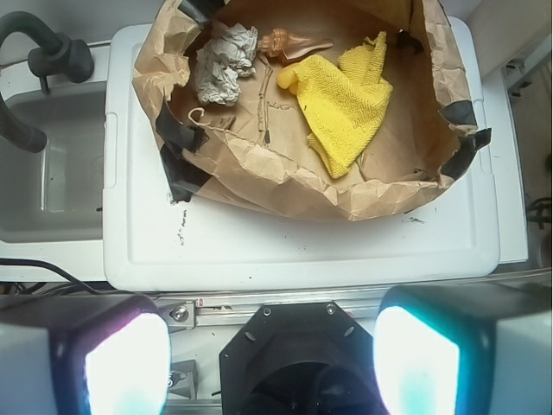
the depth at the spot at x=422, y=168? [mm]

282 mm

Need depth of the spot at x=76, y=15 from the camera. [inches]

11.6 in

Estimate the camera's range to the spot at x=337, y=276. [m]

0.292 m

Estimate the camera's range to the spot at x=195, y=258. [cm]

29.6 cm

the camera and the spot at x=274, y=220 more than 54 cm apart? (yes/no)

no

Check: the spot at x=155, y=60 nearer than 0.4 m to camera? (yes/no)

yes

